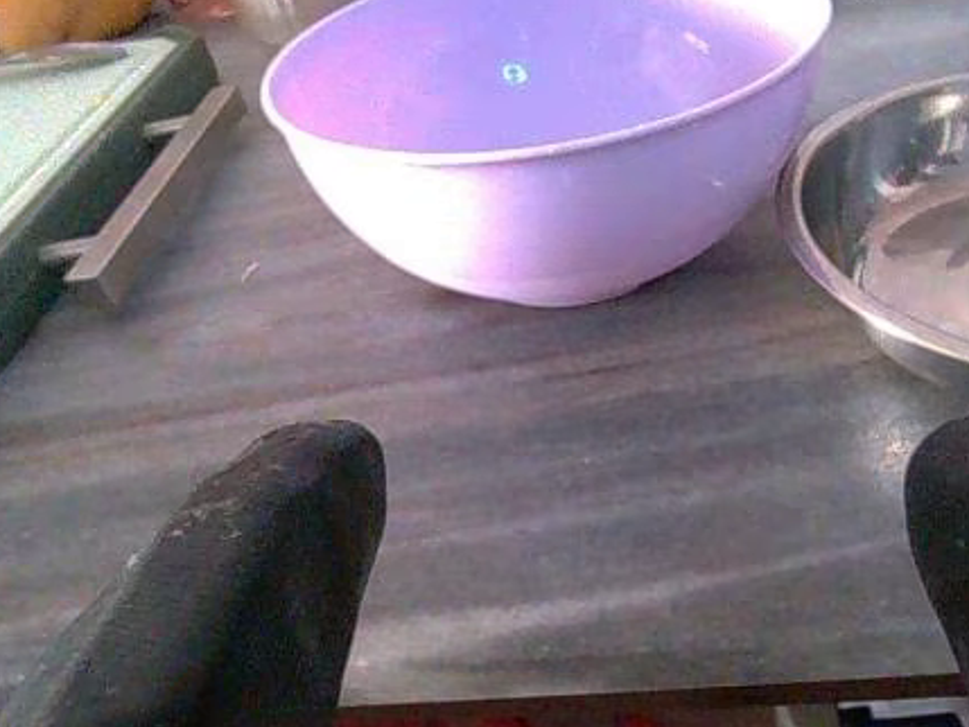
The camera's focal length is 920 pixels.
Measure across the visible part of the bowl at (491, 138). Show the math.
Actual span ≈ 11.4 cm
Opposite edges: (301, 170), (814, 85)
Span in the image = √((814 - 301)² + (170 - 85)²) = 520 px
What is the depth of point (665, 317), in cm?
23.2
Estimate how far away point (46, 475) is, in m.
0.219
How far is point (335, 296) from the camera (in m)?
0.261
